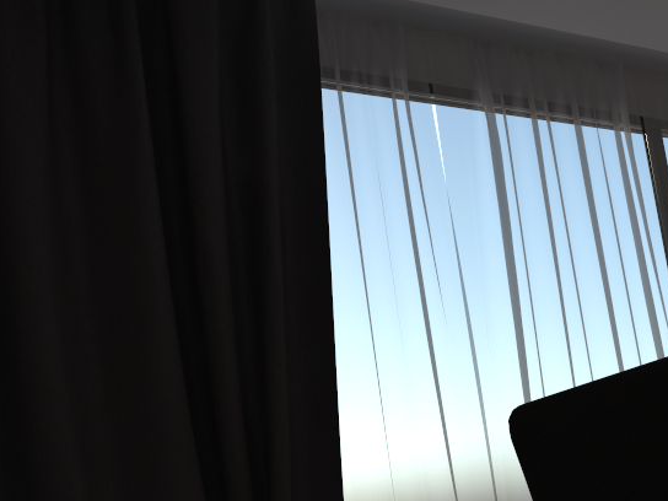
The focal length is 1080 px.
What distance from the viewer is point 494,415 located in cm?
370

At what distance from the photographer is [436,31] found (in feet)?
13.4

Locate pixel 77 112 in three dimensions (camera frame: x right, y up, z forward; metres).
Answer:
(-0.70, 0.38, 3.16)

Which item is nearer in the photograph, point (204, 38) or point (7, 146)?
point (7, 146)

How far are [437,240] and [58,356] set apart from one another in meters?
1.47

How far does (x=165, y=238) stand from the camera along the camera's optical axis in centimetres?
324

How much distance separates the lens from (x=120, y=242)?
3.05 meters

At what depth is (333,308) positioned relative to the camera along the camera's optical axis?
141 inches

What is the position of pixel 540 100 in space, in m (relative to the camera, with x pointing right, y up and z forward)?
(0.82, 0.60, 4.27)

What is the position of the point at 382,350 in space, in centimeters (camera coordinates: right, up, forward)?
(16, -33, 360)

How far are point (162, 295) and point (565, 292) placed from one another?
1.68 metres

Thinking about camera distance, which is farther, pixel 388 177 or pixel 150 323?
pixel 388 177

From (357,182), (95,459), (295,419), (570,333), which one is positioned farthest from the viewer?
(570,333)

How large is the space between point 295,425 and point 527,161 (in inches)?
59.7

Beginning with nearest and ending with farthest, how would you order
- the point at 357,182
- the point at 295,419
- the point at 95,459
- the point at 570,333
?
the point at 95,459 < the point at 295,419 < the point at 357,182 < the point at 570,333

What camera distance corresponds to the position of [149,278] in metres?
3.03

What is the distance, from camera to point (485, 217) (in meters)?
3.97

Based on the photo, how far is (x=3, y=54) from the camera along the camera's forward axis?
3015 millimetres

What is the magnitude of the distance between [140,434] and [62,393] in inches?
9.3

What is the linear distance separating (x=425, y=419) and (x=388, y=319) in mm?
354

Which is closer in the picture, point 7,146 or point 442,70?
point 7,146

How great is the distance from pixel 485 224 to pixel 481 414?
726 mm

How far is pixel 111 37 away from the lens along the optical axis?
3.22 m
